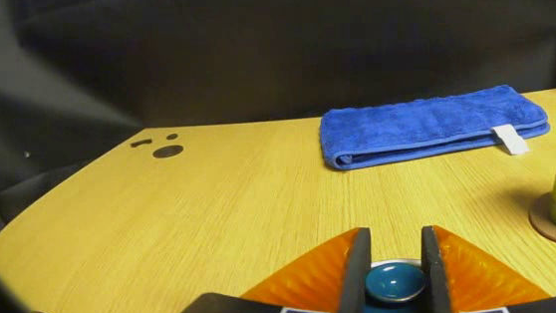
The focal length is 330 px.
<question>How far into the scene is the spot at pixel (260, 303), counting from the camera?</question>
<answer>The picture puts the spot at pixel (260, 303) at a depth of 8.5 centimetres.</answer>
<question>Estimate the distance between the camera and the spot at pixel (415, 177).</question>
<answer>The distance between the lens and the spot at pixel (415, 177) is 33.1 centimetres.</answer>
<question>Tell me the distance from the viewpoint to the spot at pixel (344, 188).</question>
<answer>The range from the camera to the spot at pixel (344, 188) is 35.3 centimetres.</answer>
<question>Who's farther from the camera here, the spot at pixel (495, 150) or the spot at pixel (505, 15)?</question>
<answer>In terms of distance to the camera, between the spot at pixel (495, 150) and the spot at pixel (505, 15) the larger belongs to the spot at pixel (505, 15).</answer>
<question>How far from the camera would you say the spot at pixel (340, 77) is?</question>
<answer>Along the camera's viewing axis, the spot at pixel (340, 77) is 53.6 centimetres out.</answer>
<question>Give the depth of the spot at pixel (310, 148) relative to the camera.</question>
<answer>The camera sees the spot at pixel (310, 148) at a depth of 49.0 centimetres.</answer>
